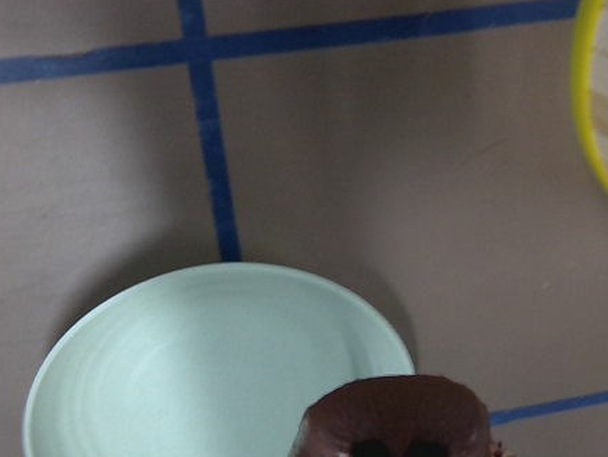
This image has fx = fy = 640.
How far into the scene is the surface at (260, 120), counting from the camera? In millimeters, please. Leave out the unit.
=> 291
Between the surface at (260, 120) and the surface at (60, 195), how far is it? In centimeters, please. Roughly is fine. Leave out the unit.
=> 9
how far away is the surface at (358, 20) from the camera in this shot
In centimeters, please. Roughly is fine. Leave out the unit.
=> 28
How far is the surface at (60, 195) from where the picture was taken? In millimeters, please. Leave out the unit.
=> 294
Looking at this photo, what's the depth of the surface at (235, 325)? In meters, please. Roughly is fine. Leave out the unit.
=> 0.33
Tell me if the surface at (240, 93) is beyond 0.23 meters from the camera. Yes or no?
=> yes
